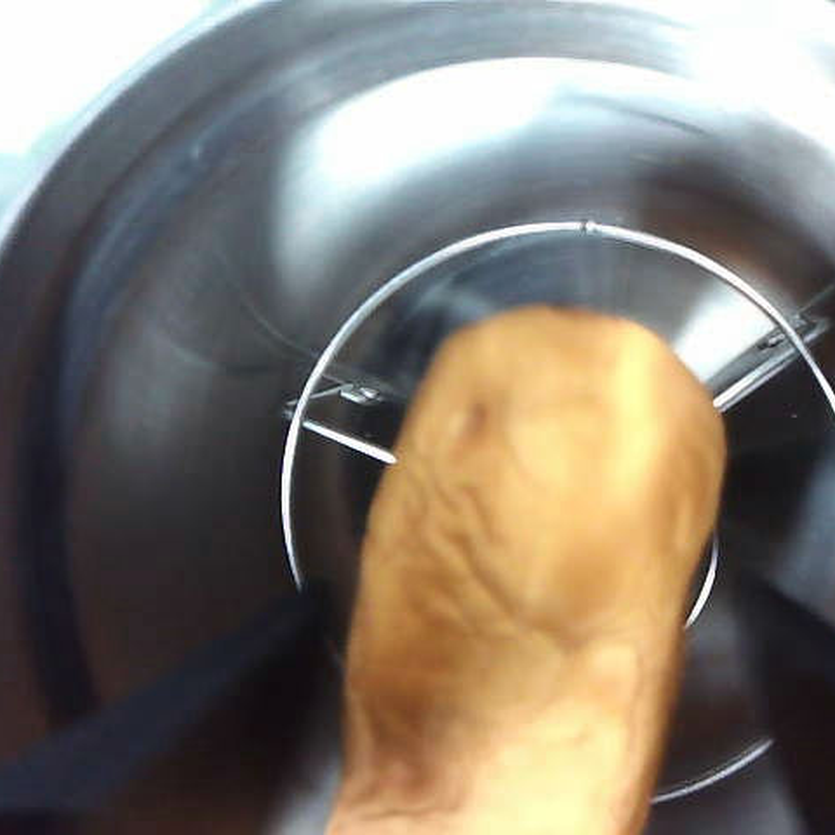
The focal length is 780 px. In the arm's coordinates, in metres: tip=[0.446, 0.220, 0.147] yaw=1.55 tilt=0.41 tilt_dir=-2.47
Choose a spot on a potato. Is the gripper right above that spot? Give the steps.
Potato: pixel (543, 517)
Where the gripper would land: (538, 603)
Offset right in the picture ≈ 0.008 m
Offset up in the picture ≈ 0.019 m
Picture right, in the arm's axes = (cos(yaw), sin(yaw)) = (cos(1.55), sin(1.55)) = (0.021, 1.000)
Picture up, in the arm's axes = (-sin(yaw), cos(yaw)) = (-1.000, 0.021)
Move = offset right × picture right + offset up × picture up = 0.008 × (0.021, 1.000) + 0.019 × (-1.000, 0.021) = (-0.019, 0.008) m
Goal = tip + move = (0.446, 0.220) + (-0.019, 0.008) = (0.427, 0.228) m
Length of the move = √((-0.019)² + 0.008²) = 0.021 m
Lined up (within 0.02 m)? 0.021 ≥ 0.02, so no
